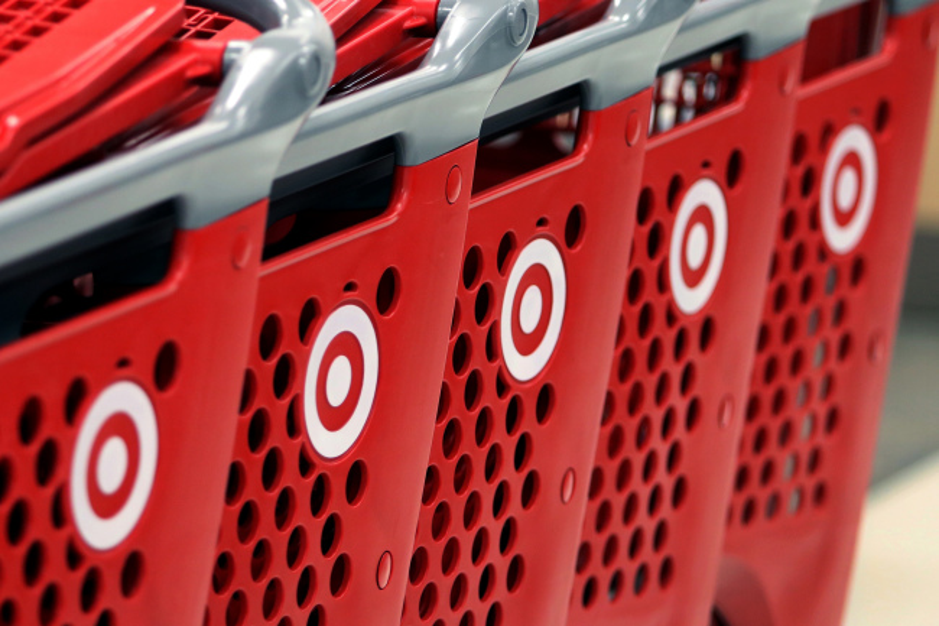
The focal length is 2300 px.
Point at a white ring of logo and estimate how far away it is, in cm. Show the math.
Pixel: (145, 464)
Edge pixels: (98, 548), (129, 382)
Apparent size = √((129 − 98)² + (548 − 382)²) = 169 px
Actual size ≈ 9.8 cm
Depth = focal length × actual size / apparent size = 2300 × 9.8 / 169 = 133.4 cm
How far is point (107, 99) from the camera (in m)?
1.364
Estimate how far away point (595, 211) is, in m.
1.659
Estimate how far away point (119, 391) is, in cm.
132.3
